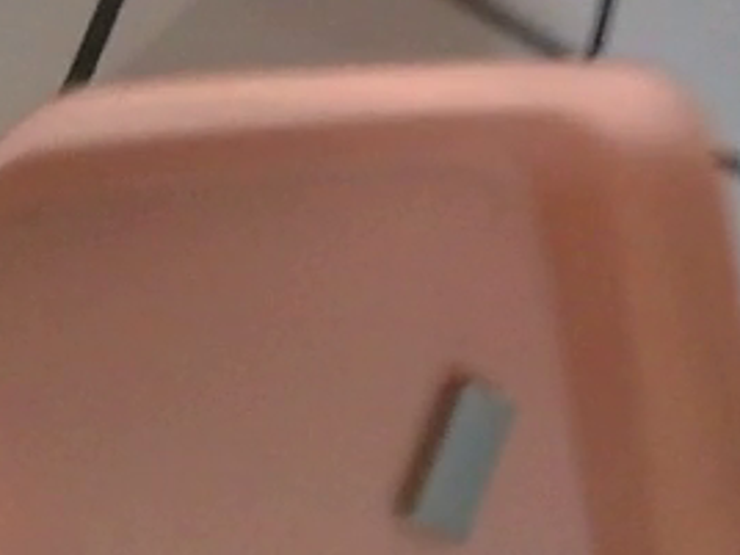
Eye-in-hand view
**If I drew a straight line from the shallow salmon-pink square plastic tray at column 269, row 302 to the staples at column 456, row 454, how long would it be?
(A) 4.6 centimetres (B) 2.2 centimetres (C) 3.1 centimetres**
(A) 4.6 centimetres

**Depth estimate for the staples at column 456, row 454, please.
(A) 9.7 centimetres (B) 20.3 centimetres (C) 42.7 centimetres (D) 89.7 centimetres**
(B) 20.3 centimetres

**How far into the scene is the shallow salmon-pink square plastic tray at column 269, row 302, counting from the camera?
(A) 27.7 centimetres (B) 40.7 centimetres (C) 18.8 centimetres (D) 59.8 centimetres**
(C) 18.8 centimetres

